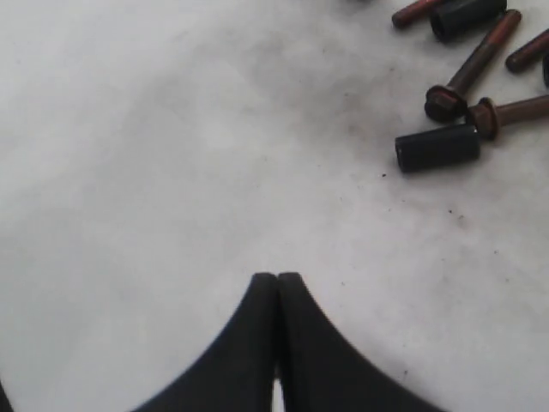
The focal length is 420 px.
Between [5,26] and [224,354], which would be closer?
[224,354]

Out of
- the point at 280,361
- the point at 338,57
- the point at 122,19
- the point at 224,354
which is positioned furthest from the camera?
the point at 122,19

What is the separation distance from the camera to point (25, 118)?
30.0 cm

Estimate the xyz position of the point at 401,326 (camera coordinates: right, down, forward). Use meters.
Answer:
(0.053, 0.059, 0.178)

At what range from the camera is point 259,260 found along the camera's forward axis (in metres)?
0.207

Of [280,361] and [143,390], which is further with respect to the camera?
[143,390]

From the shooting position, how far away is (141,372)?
199 millimetres

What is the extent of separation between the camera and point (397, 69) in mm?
234

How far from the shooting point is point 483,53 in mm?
212

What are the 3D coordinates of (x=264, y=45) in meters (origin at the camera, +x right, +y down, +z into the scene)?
(-0.007, -0.090, 0.269)

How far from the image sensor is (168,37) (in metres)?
0.297

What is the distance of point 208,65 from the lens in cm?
27.5

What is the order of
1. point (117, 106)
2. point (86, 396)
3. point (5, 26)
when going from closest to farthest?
point (86, 396) → point (117, 106) → point (5, 26)

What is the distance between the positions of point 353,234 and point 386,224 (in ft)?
0.052

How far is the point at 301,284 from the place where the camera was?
0.108 metres

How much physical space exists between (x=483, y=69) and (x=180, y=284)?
0.187m

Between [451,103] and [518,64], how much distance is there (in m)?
0.043

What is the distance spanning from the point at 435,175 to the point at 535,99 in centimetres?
5.6

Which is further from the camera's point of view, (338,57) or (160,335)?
(338,57)

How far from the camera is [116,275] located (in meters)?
0.225

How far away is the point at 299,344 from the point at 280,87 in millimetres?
192

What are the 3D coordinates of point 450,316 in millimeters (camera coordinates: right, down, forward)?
(72, 53, 174)

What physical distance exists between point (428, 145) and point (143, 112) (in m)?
0.176
